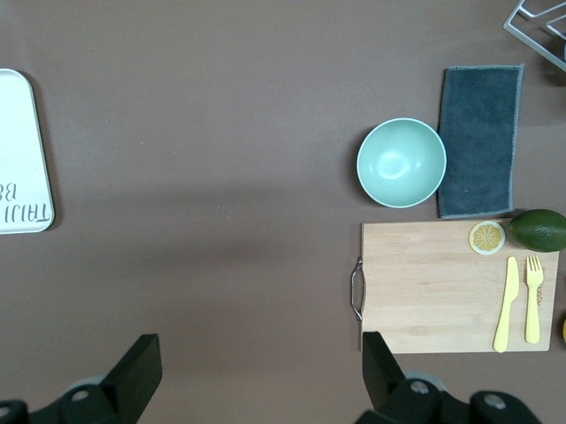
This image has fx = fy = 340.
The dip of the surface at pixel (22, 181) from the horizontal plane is 1°.
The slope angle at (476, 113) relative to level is 1°.
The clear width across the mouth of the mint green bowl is 0.123 meters.
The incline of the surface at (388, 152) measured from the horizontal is 11°.
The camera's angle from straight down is 10°.
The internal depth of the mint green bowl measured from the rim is 0.036 meters.
